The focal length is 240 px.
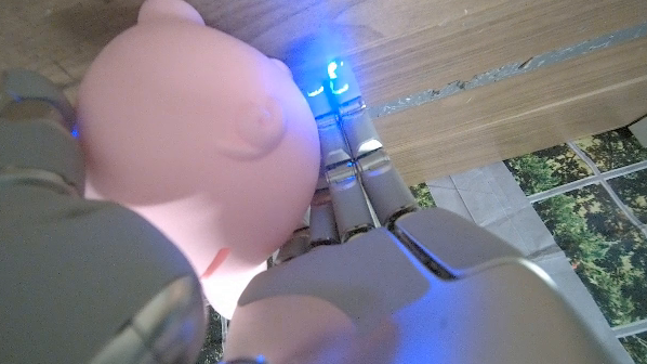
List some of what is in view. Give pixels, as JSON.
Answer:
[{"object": "pink piggy bank", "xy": [193, 159]}]

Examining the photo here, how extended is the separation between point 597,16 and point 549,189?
32.6 cm

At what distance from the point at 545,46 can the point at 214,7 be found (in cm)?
26.1

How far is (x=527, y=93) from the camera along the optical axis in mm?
278

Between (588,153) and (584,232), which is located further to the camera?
(588,153)

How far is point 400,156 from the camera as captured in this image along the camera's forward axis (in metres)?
0.33

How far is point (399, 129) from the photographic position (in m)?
0.27

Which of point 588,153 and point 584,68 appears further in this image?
point 588,153

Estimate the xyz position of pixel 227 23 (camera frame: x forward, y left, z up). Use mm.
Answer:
(126, 51, 77)

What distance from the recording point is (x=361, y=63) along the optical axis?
0.17m

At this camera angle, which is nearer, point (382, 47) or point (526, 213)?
point (382, 47)

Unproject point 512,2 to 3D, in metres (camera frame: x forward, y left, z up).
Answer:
(0.168, -0.124, 0.108)

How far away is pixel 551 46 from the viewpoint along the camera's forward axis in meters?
0.22

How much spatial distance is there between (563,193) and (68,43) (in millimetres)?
631

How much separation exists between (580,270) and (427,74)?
41.7 cm

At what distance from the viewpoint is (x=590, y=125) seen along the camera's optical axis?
0.42m

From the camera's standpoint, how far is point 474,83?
23.4 cm

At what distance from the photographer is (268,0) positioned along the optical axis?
0.12 meters
